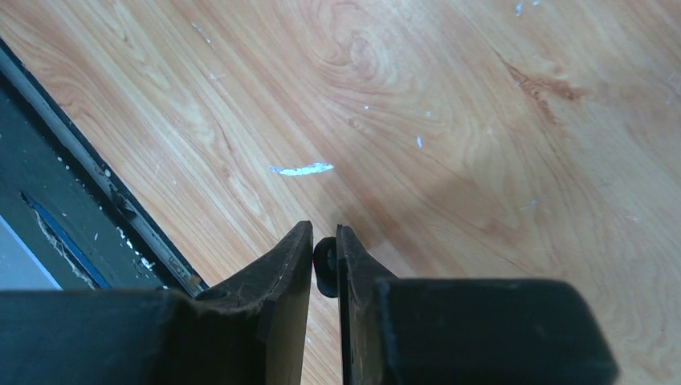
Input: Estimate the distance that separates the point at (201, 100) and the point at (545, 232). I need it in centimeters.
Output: 16.3cm
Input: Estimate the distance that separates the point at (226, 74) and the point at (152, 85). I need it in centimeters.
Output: 5.1cm
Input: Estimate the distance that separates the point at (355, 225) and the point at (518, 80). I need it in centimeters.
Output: 8.6cm
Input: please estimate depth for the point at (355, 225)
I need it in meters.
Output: 0.157m
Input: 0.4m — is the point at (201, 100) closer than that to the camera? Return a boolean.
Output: true
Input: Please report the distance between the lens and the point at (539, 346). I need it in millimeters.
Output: 30mm
